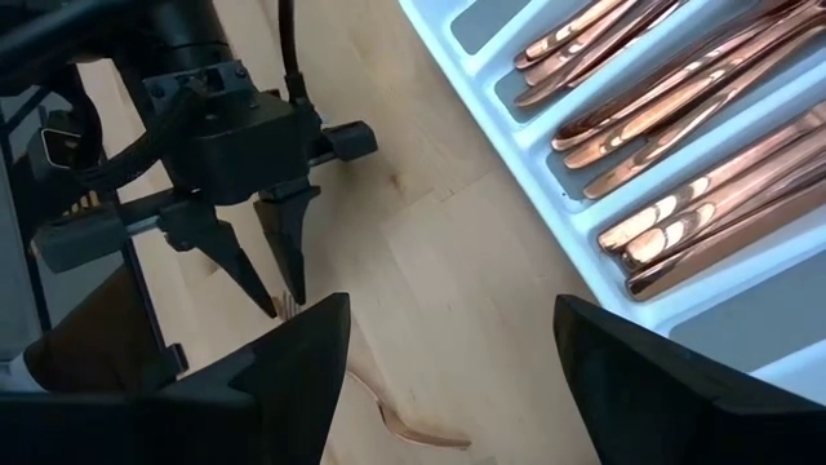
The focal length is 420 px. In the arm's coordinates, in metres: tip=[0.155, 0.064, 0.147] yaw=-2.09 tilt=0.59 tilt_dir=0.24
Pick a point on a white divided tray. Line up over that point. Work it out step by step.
White divided tray: pixel (474, 34)
Spot straight below the gripper: (540, 279)
Offset right in the image ≈ -0.039 m
Offset up in the image ≈ 0.160 m
Image right, in the arm's axes = (cos(yaw), sin(yaw)) = (cos(-2.09), sin(-2.09)) = (-0.496, -0.868)
Image up, in the arm's axes = (-sin(yaw), cos(yaw)) = (0.868, -0.496)
Move = offset right × image right + offset up × image up = -0.039 × (-0.496, -0.868) + 0.160 × (0.868, -0.496) = (0.158, -0.046) m
Goal = tip + move = (0.155, 0.064) + (0.158, -0.046) = (0.313, 0.018) m
Distance to move = √(0.158² + (-0.046)²) = 0.165 m
Lined up before the move (within 0.02 m)? 0.165 ≥ 0.02, so no
